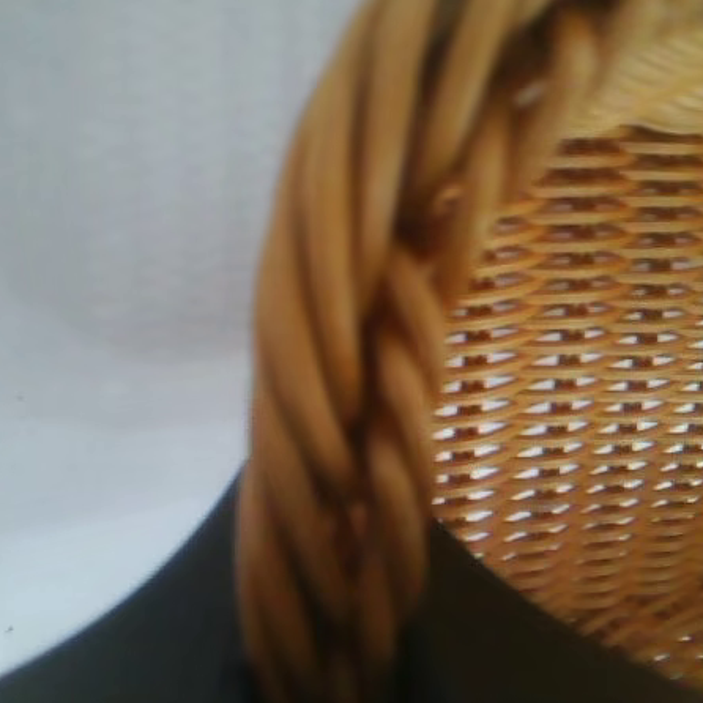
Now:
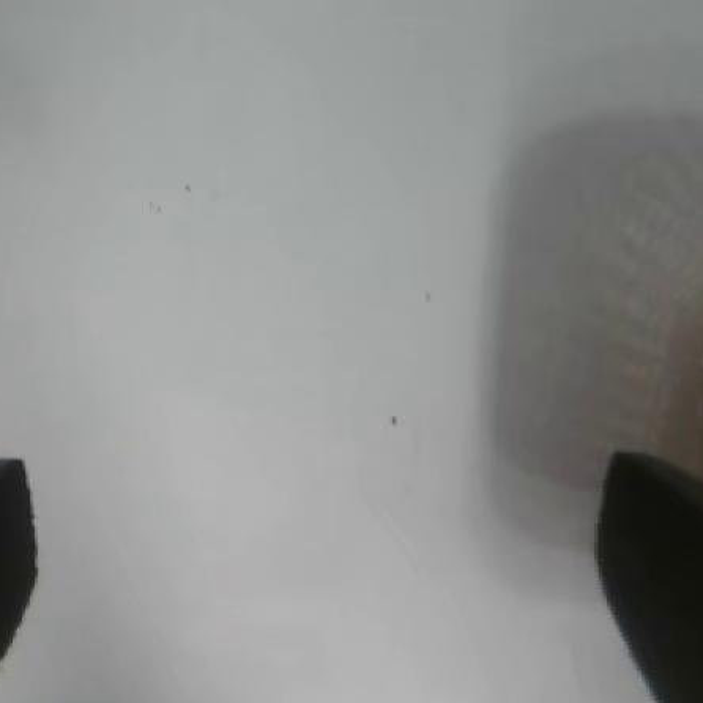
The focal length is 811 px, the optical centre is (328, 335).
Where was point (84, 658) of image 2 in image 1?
out of view
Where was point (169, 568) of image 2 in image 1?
out of view
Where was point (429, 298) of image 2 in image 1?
out of view
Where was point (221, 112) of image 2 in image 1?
out of view
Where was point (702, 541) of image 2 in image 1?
on the gripper
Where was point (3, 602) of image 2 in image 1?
on the gripper
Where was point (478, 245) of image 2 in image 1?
out of view
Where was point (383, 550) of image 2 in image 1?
out of view
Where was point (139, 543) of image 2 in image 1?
out of view
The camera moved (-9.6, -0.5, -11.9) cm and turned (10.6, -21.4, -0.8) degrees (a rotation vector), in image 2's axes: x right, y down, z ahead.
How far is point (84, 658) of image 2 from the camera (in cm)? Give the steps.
Same point in image 1: out of view, so can't triangulate
Estimated depth: about 34.6 cm
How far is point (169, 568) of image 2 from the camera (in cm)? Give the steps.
Same point in image 1: out of view, so can't triangulate
Estimated depth: about 33.9 cm
